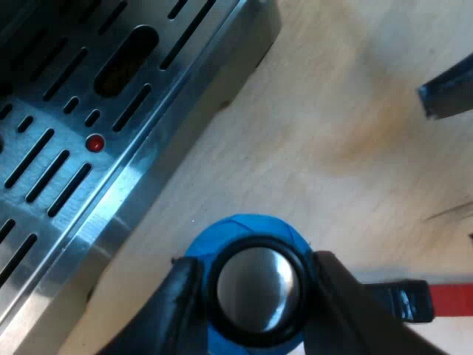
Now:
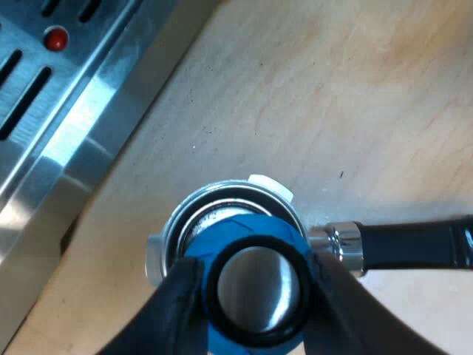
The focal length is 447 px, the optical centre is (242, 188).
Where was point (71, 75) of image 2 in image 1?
[105, 170]
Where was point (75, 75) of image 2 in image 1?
[108, 170]
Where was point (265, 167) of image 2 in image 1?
hidden
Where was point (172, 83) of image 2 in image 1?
[177, 171]
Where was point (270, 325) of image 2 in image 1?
moved
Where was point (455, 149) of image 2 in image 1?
[397, 226]
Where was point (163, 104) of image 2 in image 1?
[170, 187]
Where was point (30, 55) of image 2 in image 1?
[75, 154]
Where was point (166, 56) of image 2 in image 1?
[175, 154]
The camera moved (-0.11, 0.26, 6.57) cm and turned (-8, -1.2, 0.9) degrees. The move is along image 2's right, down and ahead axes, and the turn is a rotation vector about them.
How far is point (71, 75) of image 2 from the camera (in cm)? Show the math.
Match in image 1: (105, 170)
Lens distortion: small
With the camera's turn undone = (105, 170) rotated by (8, 1.2, -0.9) degrees = (112, 109)
Parallax in x = 112 - 71 = 41 px
Pixels from centre = 112 - 242 = -130 px
Depth = (focal length * move right - pixels from centre * move ahead) / parallax = (447 * (-0.11) - (-130) * 6.57) / 41 = (-49.17 - (-854.1)) / 41 = 804.93 / 41 = 19.6 cm
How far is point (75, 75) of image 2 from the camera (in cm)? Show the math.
Match in image 1: (108, 170)
Lens distortion: small
With the camera's turn undone = (108, 170) rotated by (8, 1.2, -0.9) degrees = (115, 109)
Parallax in x = 115 - 75 = 40 px
Pixels from centre = 115 - 242 = -127 px
Depth = (focal length * move right - pixels from centre * move ahead) / parallax = (447 * (-0.11) - (-127) * 6.57) / 40 = (-49.17 - (-834.39)) / 40 = 785.22 / 40 = 19.6 cm
